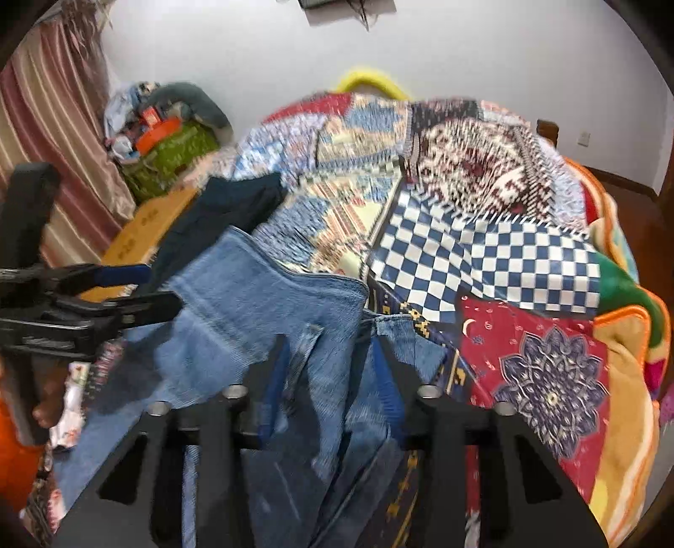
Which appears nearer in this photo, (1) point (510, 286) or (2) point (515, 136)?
(1) point (510, 286)

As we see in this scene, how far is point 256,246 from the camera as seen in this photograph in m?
0.18

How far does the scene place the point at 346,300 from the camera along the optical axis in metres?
0.14

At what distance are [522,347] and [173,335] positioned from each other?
0.26 m

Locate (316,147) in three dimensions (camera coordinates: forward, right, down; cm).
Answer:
(45.2, -2.4, -25.6)

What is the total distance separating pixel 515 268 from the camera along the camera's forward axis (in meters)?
0.21

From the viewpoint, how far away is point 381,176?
29.0cm

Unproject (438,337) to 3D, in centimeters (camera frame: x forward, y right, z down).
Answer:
(17.6, 8.0, 4.1)

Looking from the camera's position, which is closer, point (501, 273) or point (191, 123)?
point (501, 273)

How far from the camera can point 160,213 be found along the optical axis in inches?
25.63

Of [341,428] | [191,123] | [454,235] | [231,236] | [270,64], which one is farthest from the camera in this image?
[191,123]

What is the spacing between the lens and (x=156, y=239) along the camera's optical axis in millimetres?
561

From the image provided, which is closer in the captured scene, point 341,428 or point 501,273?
point 341,428

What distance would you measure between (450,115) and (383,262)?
354 millimetres

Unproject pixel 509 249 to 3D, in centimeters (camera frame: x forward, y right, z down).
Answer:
(22.4, 18.8, -3.3)

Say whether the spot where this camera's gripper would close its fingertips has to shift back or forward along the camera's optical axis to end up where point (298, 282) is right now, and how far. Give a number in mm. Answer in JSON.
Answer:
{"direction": "forward", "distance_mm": 31}

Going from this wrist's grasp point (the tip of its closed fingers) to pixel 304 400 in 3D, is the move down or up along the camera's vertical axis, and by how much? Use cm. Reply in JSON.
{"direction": "down", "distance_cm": 2.1}

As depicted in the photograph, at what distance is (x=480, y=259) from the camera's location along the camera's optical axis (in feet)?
0.80

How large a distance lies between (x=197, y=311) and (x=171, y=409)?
3.65 inches

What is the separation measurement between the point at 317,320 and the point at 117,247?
0.84 meters

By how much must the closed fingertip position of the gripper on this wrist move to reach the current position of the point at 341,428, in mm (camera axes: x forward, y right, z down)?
(-21, 5, 32)

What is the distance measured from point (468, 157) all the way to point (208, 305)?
1.164 ft

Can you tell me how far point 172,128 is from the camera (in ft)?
3.62

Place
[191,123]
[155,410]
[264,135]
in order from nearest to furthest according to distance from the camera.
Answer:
1. [155,410]
2. [264,135]
3. [191,123]

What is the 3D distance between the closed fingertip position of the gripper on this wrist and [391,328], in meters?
0.04

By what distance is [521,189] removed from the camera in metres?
0.22

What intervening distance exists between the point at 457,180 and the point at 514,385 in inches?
9.31
